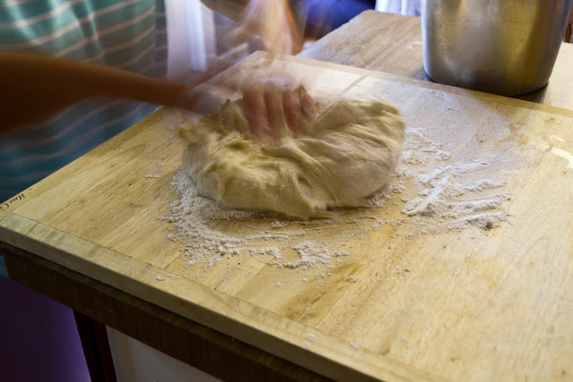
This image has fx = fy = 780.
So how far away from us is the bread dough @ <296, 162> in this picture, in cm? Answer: 93.1 cm from the camera.
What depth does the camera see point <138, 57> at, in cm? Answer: Around 125.6 cm.
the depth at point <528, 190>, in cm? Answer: 92.4 cm from the camera.
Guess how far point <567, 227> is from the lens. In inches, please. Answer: Roughly 34.1 in.
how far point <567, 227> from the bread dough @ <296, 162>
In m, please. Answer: They're about 0.317 m apart.
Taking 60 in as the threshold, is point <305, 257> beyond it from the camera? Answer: no
